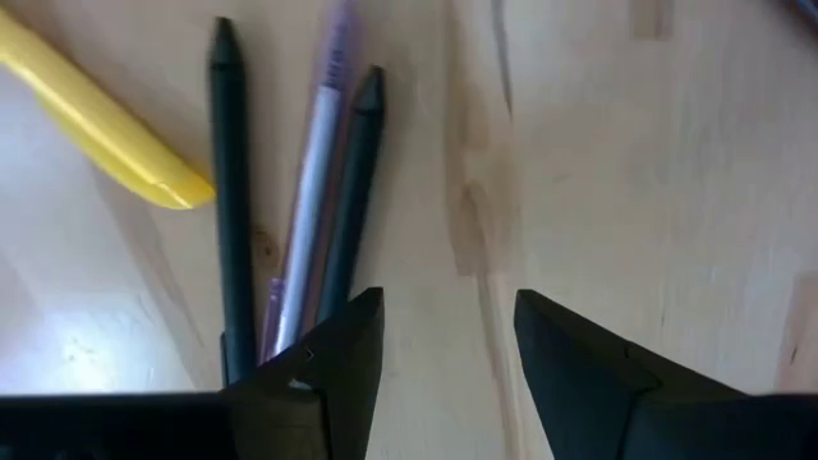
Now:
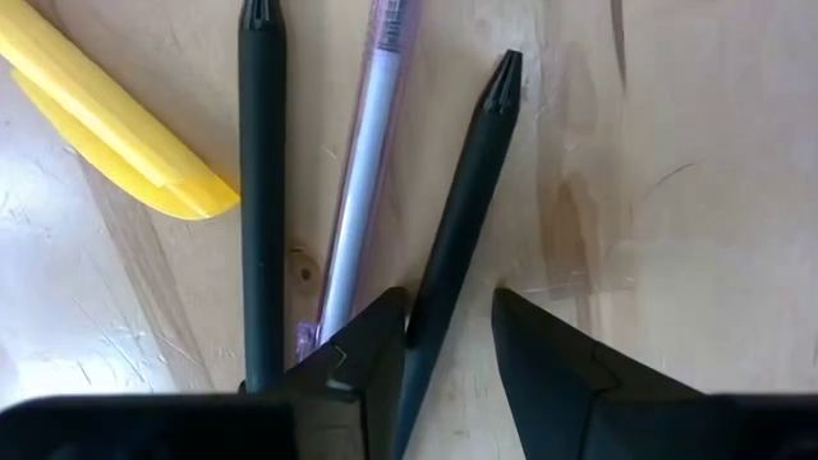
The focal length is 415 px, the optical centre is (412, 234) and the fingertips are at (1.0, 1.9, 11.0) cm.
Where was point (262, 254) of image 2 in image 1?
[234, 239]
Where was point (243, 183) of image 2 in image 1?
[216, 183]
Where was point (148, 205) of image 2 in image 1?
[145, 199]
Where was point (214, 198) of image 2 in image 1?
[193, 192]
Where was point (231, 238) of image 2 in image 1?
[209, 225]
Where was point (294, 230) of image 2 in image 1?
[257, 218]
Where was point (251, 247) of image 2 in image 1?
[224, 232]
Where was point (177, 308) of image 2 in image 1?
[169, 277]
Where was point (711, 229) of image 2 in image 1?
[580, 226]
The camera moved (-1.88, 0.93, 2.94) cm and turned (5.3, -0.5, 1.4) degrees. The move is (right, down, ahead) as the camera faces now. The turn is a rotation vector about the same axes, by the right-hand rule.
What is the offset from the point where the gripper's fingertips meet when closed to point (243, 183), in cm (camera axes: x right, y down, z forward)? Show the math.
In image 1: (216, 183)
Lens distortion: small
With the camera's turn undone = (216, 183) rotated by (-5.3, 0.5, -1.4) degrees = (221, 226)
Parallax in y = 226 - 183 = 43 px
Pixels from centre = 226 - 234 = -8 px
Depth = (focal length * move down - pixels from centre * move ahead) / parallax = (415 * 0.93 - (-8) * 2.94) / 43 = (385.95 - (-23.52)) / 43 = 409.47 / 43 = 9.5 cm
Right of the camera = (x - centre x) * depth / focal length = (243 - 412) * 9.5 / 415 = -3.9 cm
Down from the camera = (y - centre y) * depth / focal length = (183 - 234) * 9.5 / 415 = -1.2 cm
From the fingertips = (right, down, depth) - fingertips = (-3.9, -1.2, 9.5) - (1.0, 1.9, 11.0) = (-4.9, -3.1, -1.5) cm
Between the fingers? no
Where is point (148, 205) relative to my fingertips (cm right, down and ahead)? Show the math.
In image 1: (145, 199)
Lens distortion: small
With the camera's turn undone = (145, 199) rotated by (-5.3, 0.5, -1.4) degrees = (151, 244)
Parallax in y = 244 - 205 = 39 px
Pixels from centre = 244 - 234 = 10 px
Depth = (focal length * move down - pixels from centre * move ahead) / parallax = (415 * 0.93 - 10 * 2.94) / 39 = (385.95 - 29.4) / 39 = 356.55 / 39 = 9.1 cm
Right of the camera = (x - centre x) * depth / focal length = (148 - 412) * 9.1 / 415 = -5.8 cm
Down from the camera = (y - centre y) * depth / focal length = (205 - 234) * 9.1 / 415 = -0.6 cm
From the fingertips = (right, down, depth) - fingertips = (-5.8, -0.6, 9.1) - (1.0, 1.9, 11.0) = (-6.8, -2.5, -1.9) cm
Between the fingers? no
